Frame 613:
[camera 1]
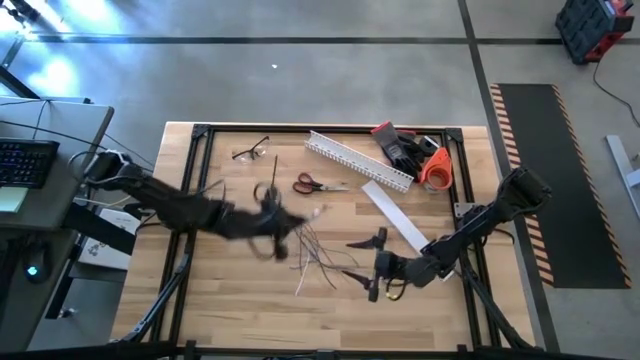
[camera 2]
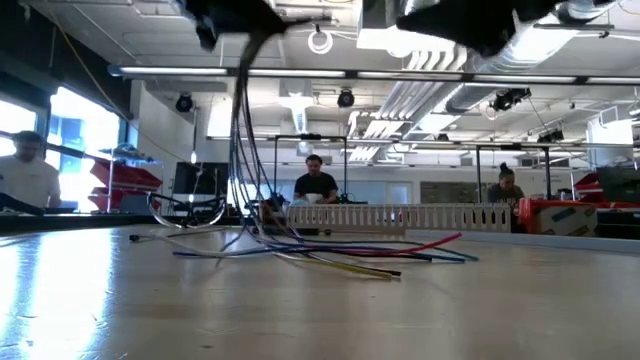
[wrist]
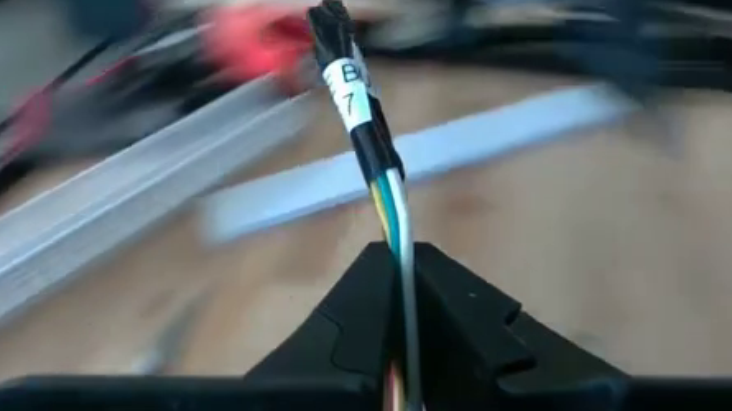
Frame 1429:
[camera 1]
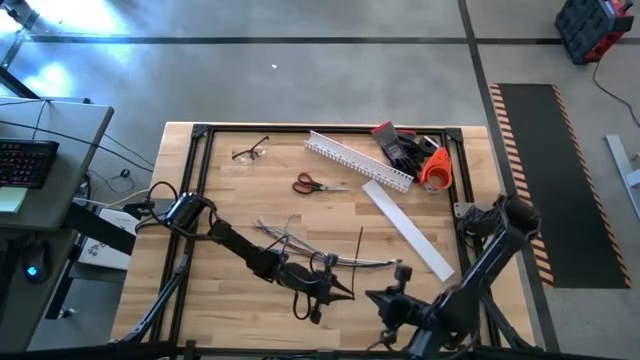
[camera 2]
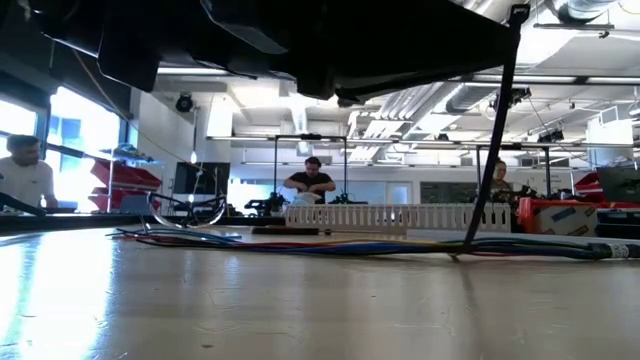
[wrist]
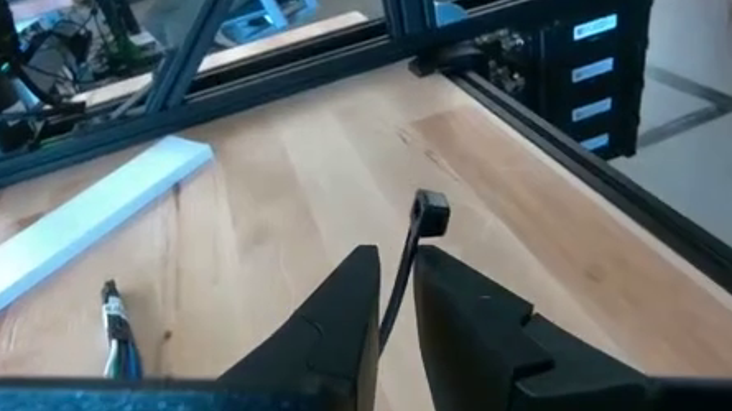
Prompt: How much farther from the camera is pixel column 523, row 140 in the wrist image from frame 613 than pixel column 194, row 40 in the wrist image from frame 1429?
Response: 0.088 m

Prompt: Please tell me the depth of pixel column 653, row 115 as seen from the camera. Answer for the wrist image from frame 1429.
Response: 1.865 m

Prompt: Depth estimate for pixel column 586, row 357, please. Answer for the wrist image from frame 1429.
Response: 0.063 m

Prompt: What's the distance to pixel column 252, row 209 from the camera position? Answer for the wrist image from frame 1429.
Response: 0.327 m

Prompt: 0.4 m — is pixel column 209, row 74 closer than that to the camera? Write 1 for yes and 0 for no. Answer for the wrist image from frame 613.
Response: 0

